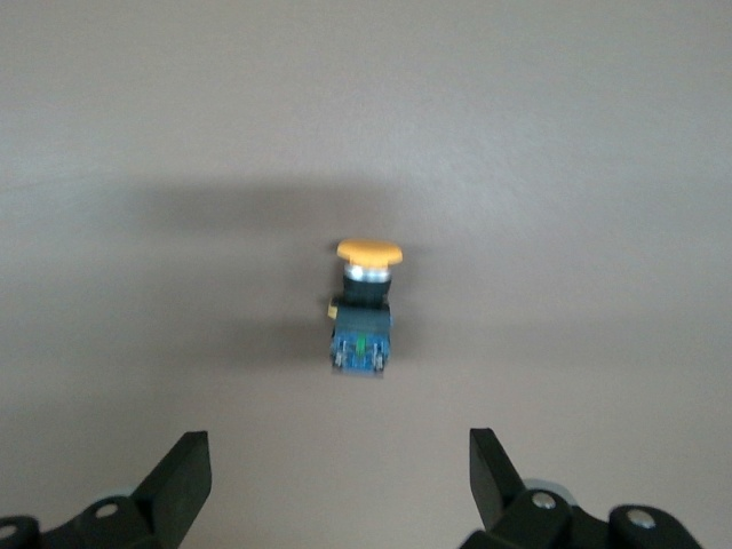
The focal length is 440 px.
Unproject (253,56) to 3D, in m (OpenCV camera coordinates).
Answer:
(-0.069, -0.131, 0.263)

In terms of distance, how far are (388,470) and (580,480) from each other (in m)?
0.142

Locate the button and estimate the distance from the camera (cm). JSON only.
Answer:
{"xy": [363, 305], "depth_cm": 27.3}

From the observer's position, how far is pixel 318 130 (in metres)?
0.272

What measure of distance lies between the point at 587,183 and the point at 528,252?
0.056m

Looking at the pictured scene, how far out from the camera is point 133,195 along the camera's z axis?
277 mm

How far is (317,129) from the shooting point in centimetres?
27.2

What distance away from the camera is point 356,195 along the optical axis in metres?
0.280

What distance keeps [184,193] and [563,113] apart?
241 millimetres

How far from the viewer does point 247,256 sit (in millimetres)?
286

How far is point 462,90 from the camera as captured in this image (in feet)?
0.882

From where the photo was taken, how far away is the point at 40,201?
10.91 inches

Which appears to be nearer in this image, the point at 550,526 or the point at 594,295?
the point at 550,526

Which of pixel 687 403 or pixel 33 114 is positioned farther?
pixel 687 403

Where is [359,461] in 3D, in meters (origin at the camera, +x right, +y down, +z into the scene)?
(-0.006, 0.133, 0.316)

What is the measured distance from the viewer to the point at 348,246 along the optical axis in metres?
0.269

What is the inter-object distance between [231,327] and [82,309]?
9.9 cm

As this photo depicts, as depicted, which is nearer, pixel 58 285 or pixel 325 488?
pixel 58 285
